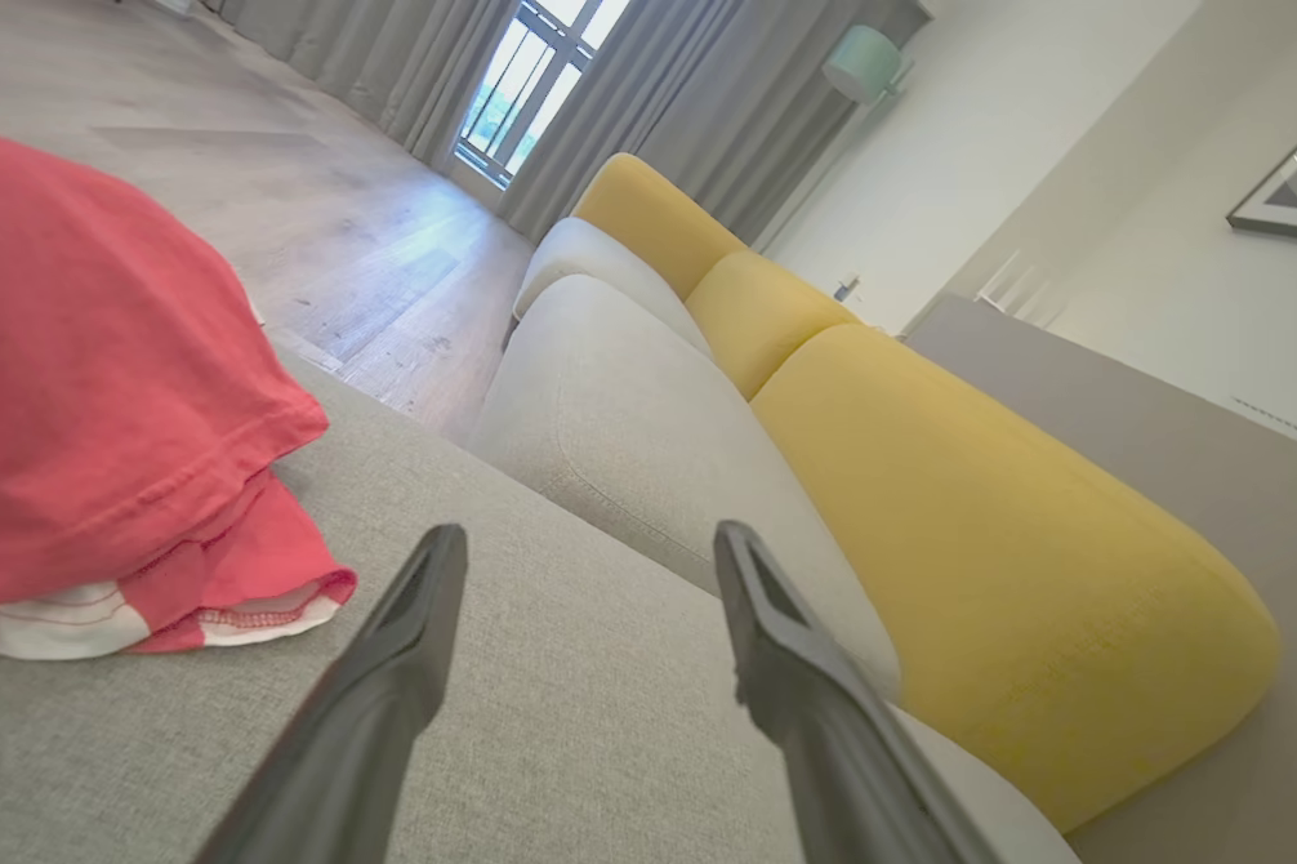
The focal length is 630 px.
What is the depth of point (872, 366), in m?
1.336
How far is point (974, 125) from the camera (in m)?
2.106
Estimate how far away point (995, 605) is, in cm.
78.4
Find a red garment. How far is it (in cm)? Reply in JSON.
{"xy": [34, 404], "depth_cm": 15.0}
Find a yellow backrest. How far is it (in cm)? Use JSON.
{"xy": [1082, 629], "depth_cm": 69.6}
